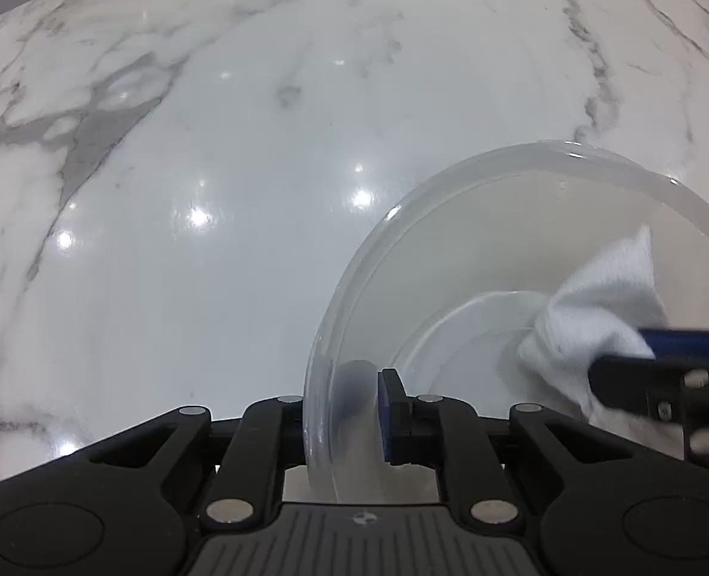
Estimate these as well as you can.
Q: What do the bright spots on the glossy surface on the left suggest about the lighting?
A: Overhead lights are reflecting
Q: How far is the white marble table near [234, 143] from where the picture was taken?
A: Maybe 21.4 cm.
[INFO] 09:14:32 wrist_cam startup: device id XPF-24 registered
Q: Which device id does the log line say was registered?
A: XPF-24
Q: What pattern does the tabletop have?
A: It has grey marble-like veins on a white background.
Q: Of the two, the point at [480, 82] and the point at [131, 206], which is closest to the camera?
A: The point at [131, 206] is in front.
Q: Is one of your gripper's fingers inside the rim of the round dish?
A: Yes, it is
